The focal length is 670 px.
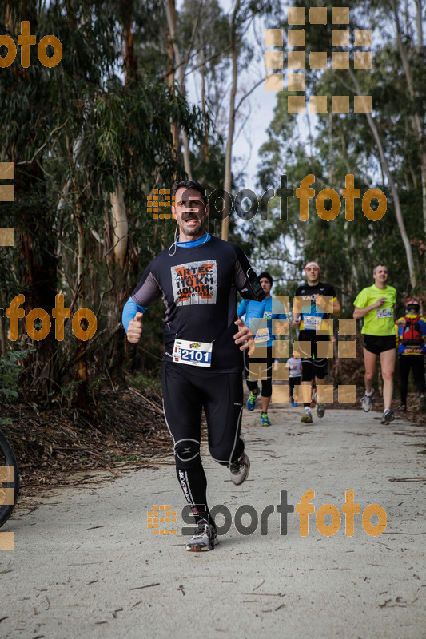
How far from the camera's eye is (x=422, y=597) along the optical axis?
2.91m

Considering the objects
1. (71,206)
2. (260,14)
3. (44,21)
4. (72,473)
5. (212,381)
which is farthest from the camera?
(260,14)

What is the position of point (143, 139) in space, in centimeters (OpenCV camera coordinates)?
(-100, -260, 964)

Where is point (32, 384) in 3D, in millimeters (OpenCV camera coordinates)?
(-2078, 749, 7680)

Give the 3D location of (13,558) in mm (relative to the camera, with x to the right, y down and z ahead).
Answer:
(-1064, 1275, 3555)

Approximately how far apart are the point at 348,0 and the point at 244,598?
2261 centimetres

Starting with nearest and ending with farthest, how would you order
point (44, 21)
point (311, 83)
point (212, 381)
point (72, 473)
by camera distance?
point (212, 381) → point (72, 473) → point (44, 21) → point (311, 83)

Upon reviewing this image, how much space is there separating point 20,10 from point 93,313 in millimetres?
4457

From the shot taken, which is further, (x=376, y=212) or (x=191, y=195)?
(x=376, y=212)

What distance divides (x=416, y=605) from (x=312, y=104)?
1047 inches

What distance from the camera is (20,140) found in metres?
8.80

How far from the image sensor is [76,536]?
3.98m

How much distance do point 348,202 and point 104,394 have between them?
54.0 feet

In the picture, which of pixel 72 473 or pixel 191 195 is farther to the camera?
pixel 72 473

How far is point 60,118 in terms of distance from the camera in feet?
29.7

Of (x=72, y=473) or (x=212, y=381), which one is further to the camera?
(x=72, y=473)

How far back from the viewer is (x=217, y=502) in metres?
4.76

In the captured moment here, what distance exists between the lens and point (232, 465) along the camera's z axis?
3.97m

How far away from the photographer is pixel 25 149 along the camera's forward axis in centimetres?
878

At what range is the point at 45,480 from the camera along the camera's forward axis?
5598 mm

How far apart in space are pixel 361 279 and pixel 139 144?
1790 centimetres

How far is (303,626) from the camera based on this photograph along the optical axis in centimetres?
266

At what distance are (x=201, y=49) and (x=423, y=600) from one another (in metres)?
22.7
